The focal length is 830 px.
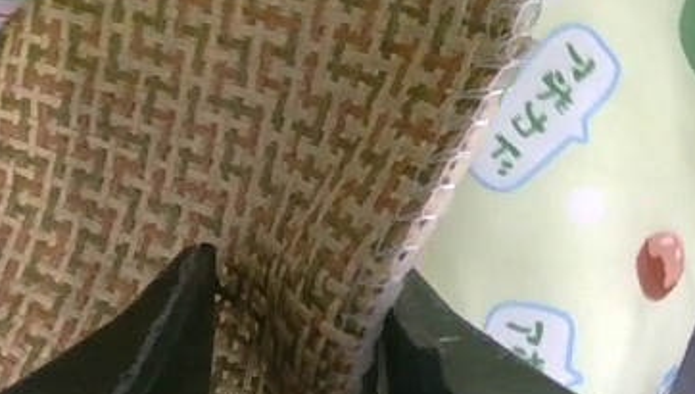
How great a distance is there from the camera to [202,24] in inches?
4.76

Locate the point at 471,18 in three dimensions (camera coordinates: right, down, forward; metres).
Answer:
(0.015, -0.022, 0.102)

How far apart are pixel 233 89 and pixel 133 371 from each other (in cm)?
4.8

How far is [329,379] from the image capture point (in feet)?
0.388

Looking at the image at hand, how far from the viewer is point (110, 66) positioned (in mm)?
128

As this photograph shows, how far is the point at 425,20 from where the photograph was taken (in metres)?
0.105

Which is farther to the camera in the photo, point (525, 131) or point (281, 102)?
point (525, 131)

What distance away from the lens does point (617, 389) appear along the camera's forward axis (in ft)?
0.714

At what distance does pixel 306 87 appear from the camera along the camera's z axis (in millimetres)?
117

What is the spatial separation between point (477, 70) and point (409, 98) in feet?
0.034

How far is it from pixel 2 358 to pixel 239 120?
0.213ft

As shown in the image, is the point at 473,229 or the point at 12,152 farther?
the point at 473,229

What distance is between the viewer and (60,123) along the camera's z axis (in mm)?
133

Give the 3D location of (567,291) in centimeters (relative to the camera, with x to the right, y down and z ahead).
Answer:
(5.3, 2.3, 20.7)

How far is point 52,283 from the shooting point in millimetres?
140

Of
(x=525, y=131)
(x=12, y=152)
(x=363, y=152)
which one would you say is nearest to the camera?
(x=363, y=152)

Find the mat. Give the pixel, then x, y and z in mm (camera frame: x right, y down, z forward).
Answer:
(240, 83), at (-16, -17, 121)
